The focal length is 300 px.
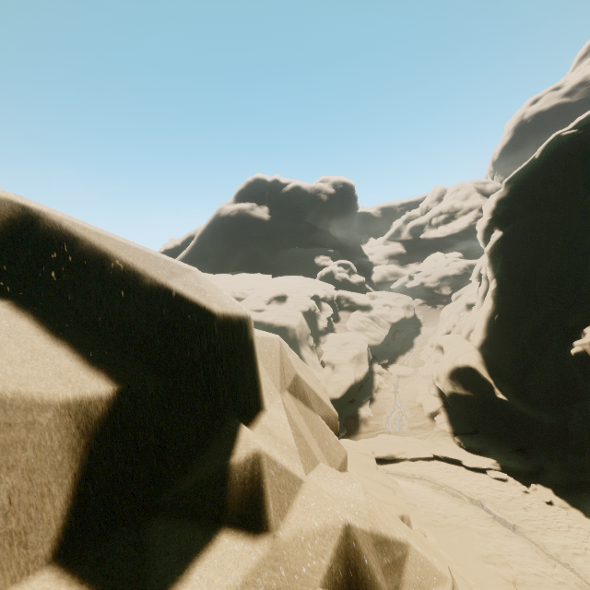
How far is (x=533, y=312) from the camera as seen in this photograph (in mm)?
18141

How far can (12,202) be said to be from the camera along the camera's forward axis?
1097 millimetres

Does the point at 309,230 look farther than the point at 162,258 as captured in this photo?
Yes

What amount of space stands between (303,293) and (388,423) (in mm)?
17842

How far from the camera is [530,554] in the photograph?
12.1 metres

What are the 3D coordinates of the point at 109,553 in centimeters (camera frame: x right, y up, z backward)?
(-50, -70, -80)

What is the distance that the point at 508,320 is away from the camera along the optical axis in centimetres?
1977

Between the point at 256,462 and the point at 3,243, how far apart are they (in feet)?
3.90

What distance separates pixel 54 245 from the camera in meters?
1.13

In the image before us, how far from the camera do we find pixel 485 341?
2159 cm

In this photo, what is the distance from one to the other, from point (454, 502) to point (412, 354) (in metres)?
22.8

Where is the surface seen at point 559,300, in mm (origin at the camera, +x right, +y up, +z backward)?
(15136, -343, -16906)

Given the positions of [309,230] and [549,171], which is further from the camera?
[309,230]

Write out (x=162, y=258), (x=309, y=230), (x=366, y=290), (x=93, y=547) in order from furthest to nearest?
1. (x=309, y=230)
2. (x=366, y=290)
3. (x=162, y=258)
4. (x=93, y=547)

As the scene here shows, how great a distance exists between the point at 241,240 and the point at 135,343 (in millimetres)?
68860

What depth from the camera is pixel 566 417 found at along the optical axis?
693 inches

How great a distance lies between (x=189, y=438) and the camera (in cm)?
117

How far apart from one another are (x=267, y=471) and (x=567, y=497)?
22020 millimetres

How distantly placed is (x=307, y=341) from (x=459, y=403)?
14.3m

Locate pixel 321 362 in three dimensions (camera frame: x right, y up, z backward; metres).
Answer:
(2.62, -6.76, -29.42)

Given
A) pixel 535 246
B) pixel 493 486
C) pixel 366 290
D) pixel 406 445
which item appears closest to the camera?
pixel 493 486

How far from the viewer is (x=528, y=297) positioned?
1858cm
